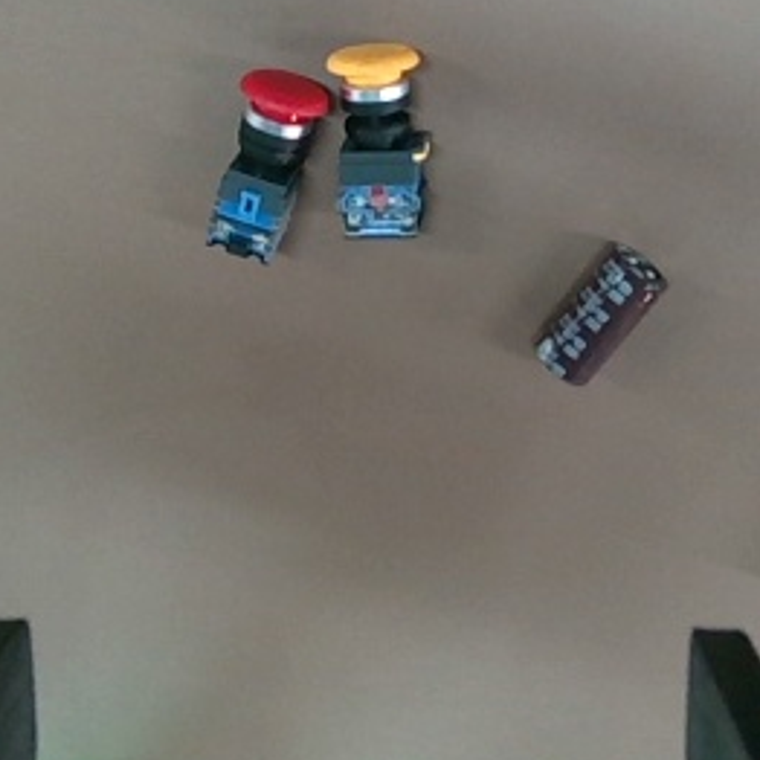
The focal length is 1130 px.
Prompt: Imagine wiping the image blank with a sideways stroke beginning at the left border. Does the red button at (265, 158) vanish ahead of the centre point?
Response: yes

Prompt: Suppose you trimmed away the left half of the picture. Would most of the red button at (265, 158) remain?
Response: no

